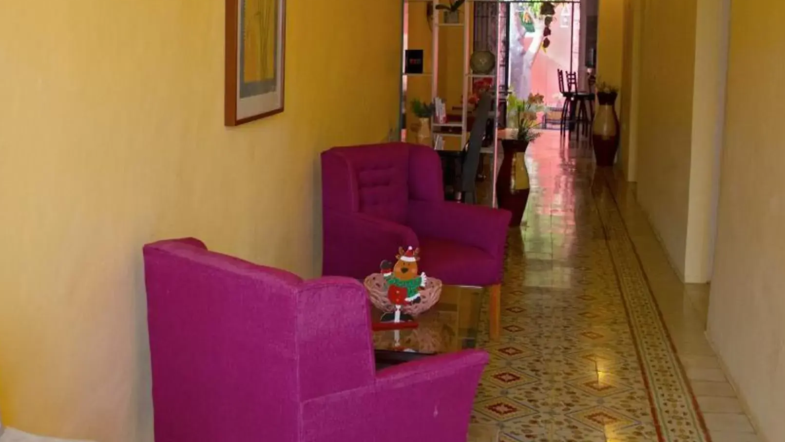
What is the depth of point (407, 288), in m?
4.016
